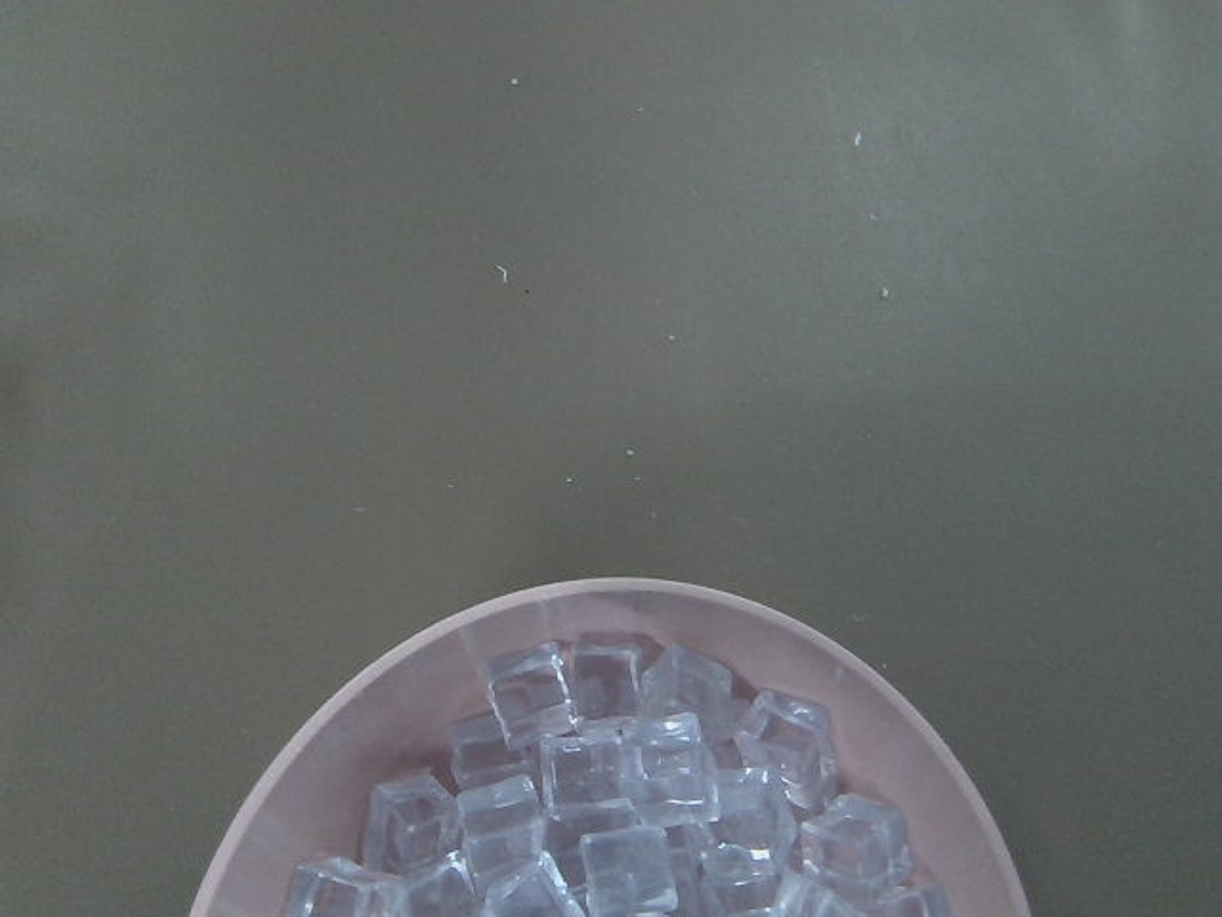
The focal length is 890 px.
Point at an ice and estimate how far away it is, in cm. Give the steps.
Position in the image: (783, 734)
Edge pixels: (750, 707), (835, 777)
Size in the image = √((835 − 750)² + (777 − 707)²) = 110 px
True size ≈ 3.1 cm
Depth = focal length × true size ÷ size in the image = 890 × 3.1 ÷ 110 = 25.1 cm
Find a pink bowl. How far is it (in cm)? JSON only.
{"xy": [388, 717], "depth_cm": 23.1}
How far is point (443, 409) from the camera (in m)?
0.326
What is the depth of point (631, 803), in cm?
24.6
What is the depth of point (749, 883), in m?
0.242
